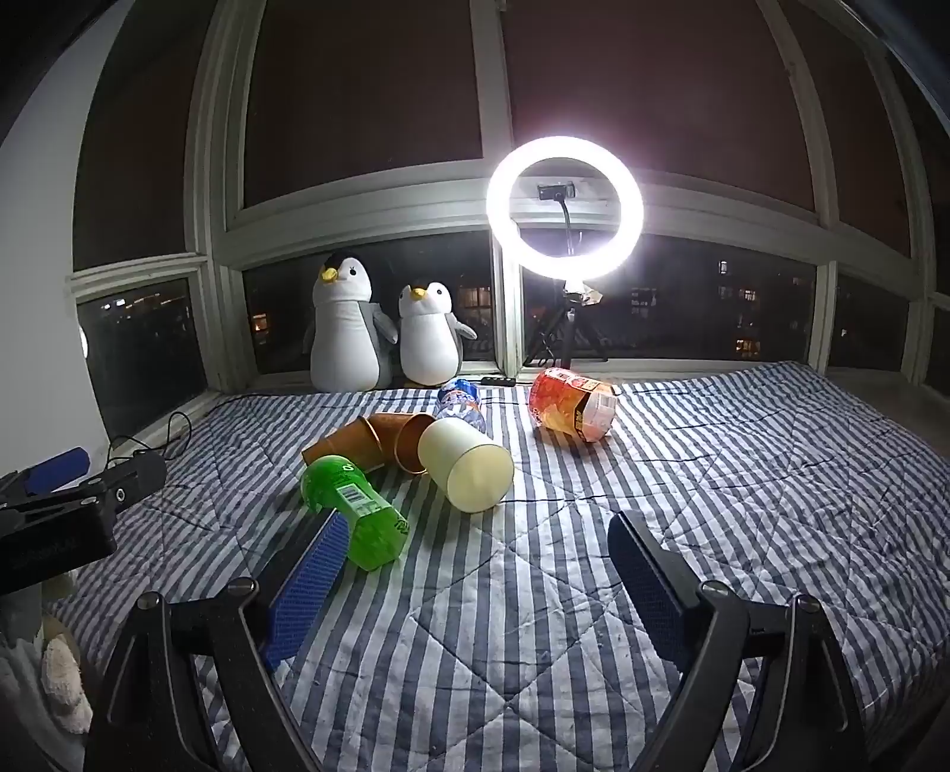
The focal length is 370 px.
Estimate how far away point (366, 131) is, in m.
0.592
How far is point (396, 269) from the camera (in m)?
0.744
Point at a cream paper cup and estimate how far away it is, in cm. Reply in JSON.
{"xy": [469, 467], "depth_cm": 33.8}
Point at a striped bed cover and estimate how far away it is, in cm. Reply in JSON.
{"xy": [499, 647], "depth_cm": 21.3}
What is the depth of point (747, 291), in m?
0.684
